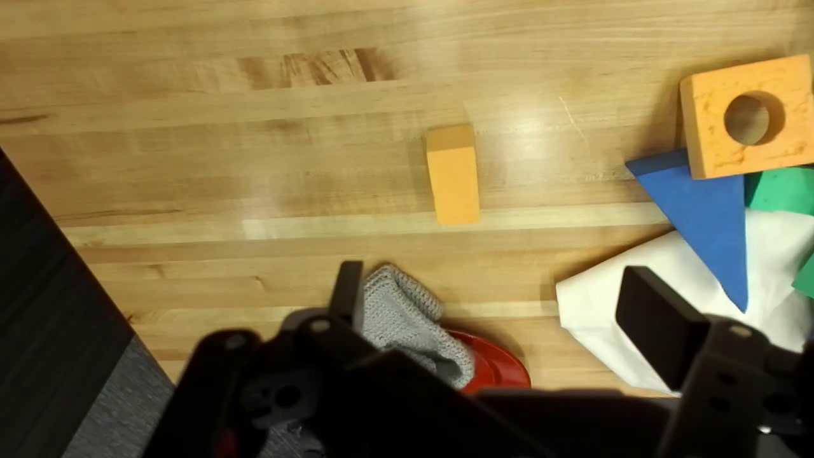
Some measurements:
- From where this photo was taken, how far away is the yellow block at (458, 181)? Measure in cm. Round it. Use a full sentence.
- Relative to the camera, the yellow block at (458, 181) sits at a depth of 37 cm.
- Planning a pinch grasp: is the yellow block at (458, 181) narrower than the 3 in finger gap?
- Yes.
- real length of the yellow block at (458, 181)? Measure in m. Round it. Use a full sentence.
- A ruler laid along the yellow block at (458, 181) would read about 0.08 m.
